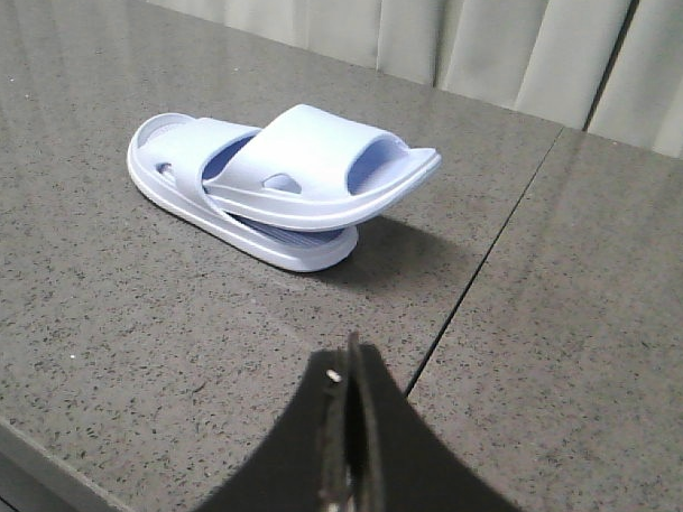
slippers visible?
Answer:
Yes
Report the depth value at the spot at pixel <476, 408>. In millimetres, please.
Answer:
331 mm
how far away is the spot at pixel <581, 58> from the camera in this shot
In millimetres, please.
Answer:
634 mm
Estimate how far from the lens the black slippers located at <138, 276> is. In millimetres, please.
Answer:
No black slippers in view
